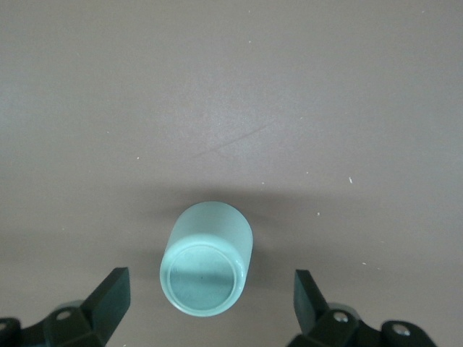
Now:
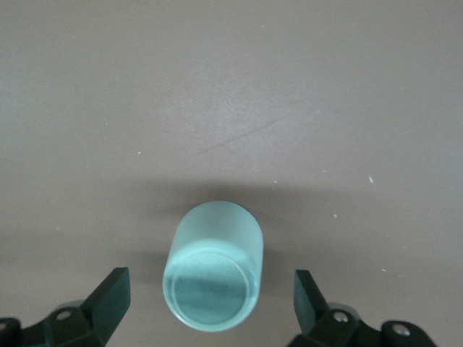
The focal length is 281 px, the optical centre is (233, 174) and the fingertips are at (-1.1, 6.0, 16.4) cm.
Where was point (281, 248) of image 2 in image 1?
[270, 245]
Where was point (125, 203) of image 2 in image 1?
[125, 205]
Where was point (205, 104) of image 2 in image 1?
[197, 113]
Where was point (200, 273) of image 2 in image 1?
[193, 264]
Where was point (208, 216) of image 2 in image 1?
[201, 214]
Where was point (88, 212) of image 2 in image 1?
[91, 214]
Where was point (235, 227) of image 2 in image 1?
[225, 223]
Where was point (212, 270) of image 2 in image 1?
[203, 261]
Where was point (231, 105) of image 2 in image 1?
[221, 114]
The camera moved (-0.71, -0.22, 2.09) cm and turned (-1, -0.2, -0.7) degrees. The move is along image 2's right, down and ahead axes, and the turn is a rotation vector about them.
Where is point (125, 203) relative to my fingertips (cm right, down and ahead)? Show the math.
In image 1: (125, 205)
Lens distortion: small
With the camera's turn undone = (125, 205) rotated by (1, 0.2, 0.7) degrees = (126, 199)
Disparity in y = 199 - 203 = -4 px, too small to triangulate
Depth ~ 24.1 cm
Right of the camera = (x - centre x) * depth / focal length = (125 - 233) * 24.1 / 281 = -9.3 cm
Down from the camera = (y - centre y) * depth / focal length = (203 - 174) * 24.1 / 281 = 2.5 cm
From the fingertips = (right, down, depth) - fingertips = (-9.3, 2.5, 24.1) - (-1.1, 6.0, 16.4) = (-8.2, -3.5, 7.7) cm
Between the fingers? no
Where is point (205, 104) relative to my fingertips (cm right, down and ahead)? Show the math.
In image 1: (197, 113)
Lens distortion: small
With the camera's turn undone = (197, 113) rotated by (1, 0.2, 0.7) degrees = (199, 107)
Disparity in x = 199 - 205 = -6 px, too small to triangulate
Depth ~ 23.3 cm
Right of the camera = (x - centre x) * depth / focal length = (205 - 233) * 23.3 / 281 = -2.3 cm
Down from the camera = (y - centre y) * depth / focal length = (104 - 174) * 23.3 / 281 = -5.8 cm
From the fingertips = (right, down, depth) - fingertips = (-2.3, -5.8, 23.3) - (-1.1, 6.0, 16.4) = (-1.2, -11.8, 6.9) cm
Between the fingers? no
